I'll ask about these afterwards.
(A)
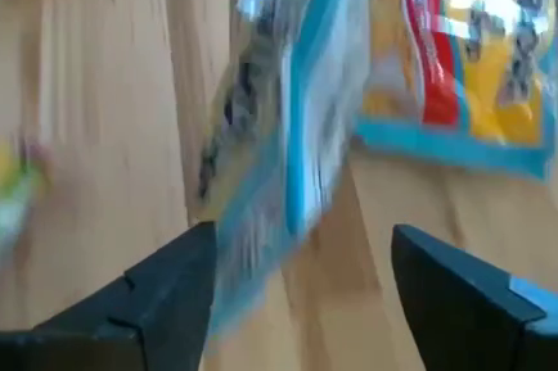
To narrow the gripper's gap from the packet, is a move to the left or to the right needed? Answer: Right.
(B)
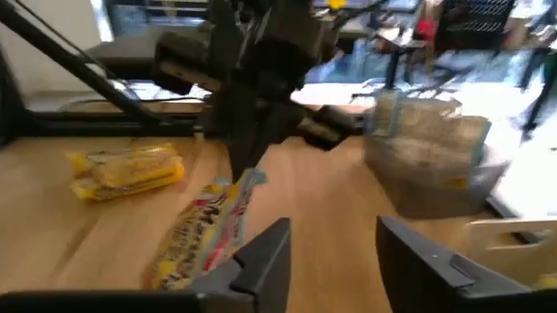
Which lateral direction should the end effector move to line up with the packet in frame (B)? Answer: Left.
